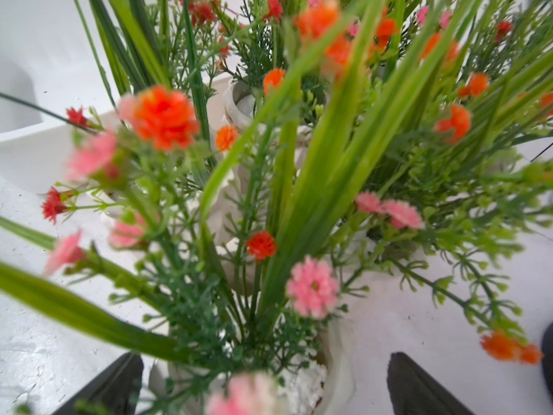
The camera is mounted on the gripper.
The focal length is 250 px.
### left or right of the jaws: the orange-flowered potted gypsophila @ 458,131
right

### how far forward along the gripper's axis is the orange-flowered potted gypsophila @ 458,131 relative to the finger tips
Report lengths in cm.
1.0

### Wrist camera view: which way, up or down, to aim the gripper at the orange-flowered potted gypsophila @ 458,131?
up

